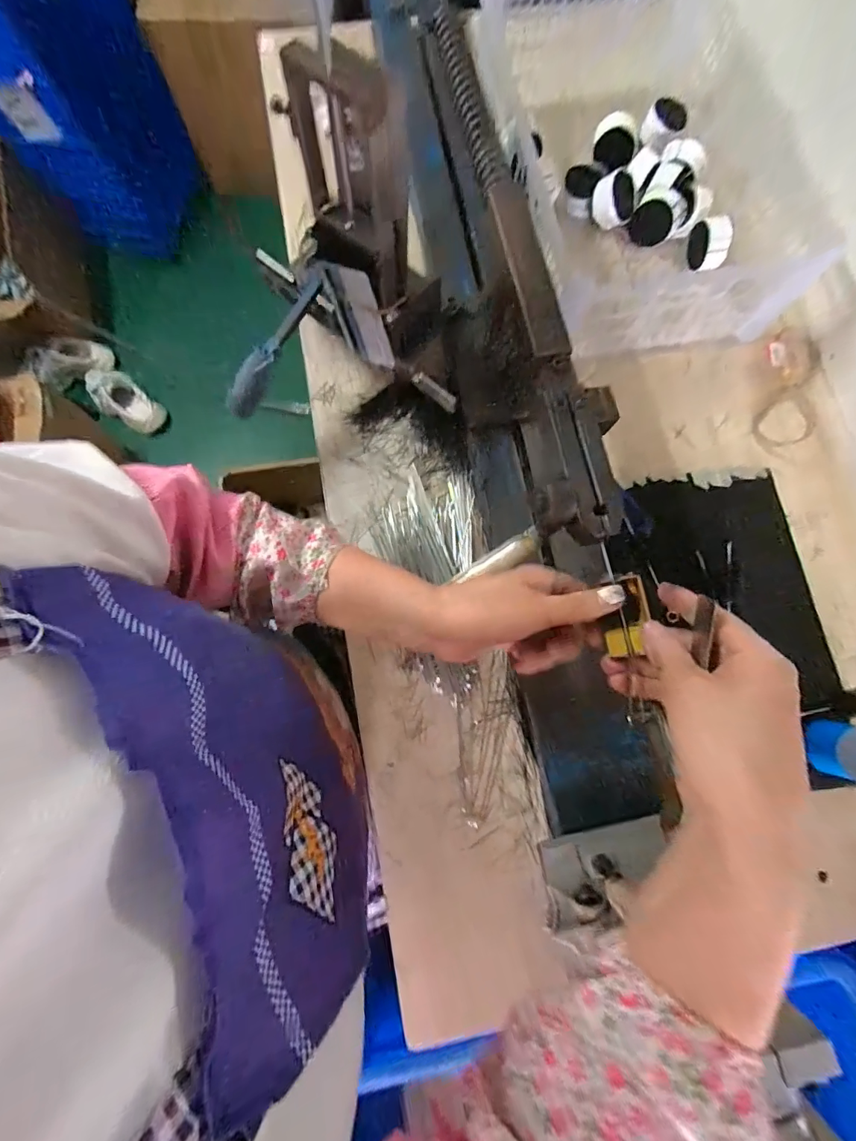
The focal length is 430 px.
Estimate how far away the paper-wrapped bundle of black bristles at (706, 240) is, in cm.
49.6
